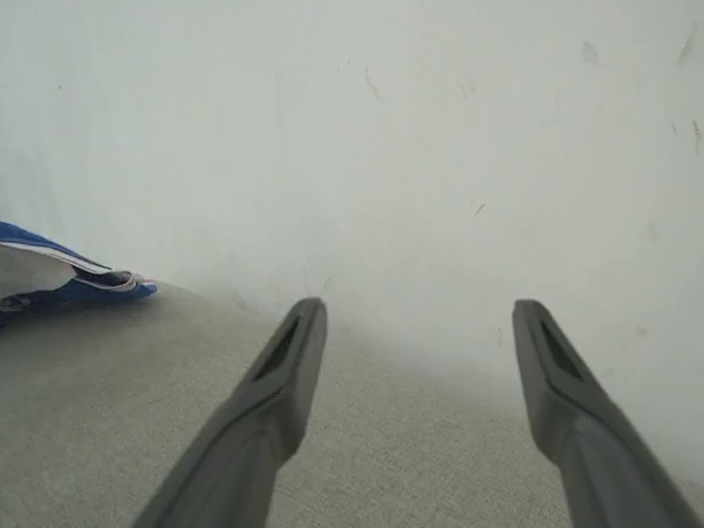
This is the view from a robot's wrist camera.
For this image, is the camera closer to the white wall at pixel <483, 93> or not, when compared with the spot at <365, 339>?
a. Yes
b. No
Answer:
a.
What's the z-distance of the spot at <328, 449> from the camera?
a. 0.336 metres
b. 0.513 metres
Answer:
a.
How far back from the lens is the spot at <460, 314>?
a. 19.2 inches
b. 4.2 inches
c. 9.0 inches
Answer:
a.
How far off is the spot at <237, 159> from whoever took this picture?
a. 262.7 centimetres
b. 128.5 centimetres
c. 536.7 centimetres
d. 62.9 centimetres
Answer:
d.
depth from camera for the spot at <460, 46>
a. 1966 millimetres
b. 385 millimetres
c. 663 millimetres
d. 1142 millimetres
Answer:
b.
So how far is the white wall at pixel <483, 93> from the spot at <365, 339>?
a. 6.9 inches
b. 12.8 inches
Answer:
b.
